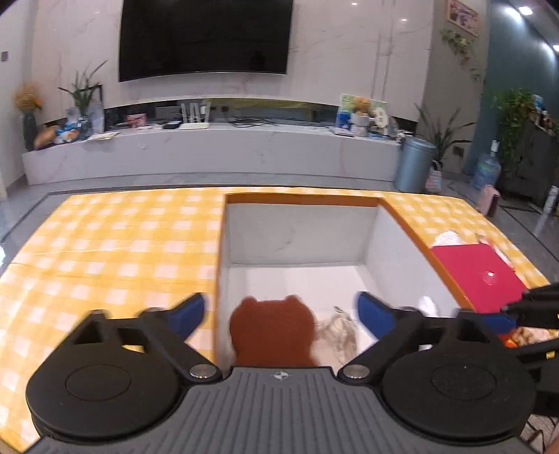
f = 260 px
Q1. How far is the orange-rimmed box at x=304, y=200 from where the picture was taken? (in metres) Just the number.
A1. 0.33

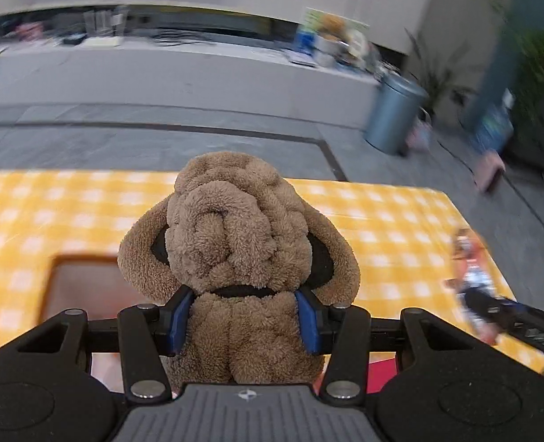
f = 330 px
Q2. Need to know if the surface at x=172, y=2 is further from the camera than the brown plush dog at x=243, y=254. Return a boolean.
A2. true

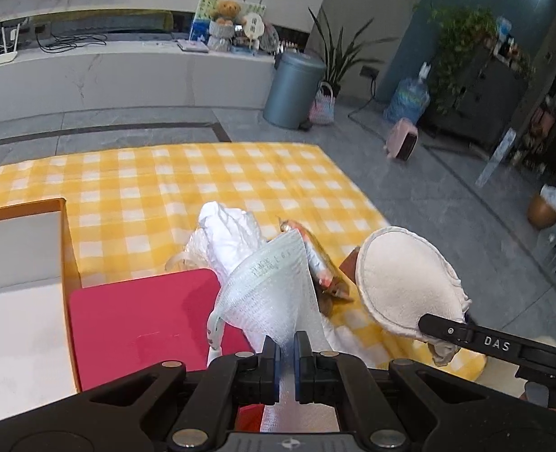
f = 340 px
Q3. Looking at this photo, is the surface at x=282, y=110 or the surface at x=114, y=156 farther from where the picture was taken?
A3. surface at x=282, y=110

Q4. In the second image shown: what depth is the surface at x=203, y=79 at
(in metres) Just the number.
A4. 1.52

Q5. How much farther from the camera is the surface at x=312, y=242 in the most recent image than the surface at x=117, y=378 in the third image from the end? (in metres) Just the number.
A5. 0.37

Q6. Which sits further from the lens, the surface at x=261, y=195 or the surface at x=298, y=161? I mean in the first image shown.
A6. surface at x=298, y=161

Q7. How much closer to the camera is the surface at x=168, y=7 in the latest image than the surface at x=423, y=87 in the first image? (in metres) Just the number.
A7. 0.25

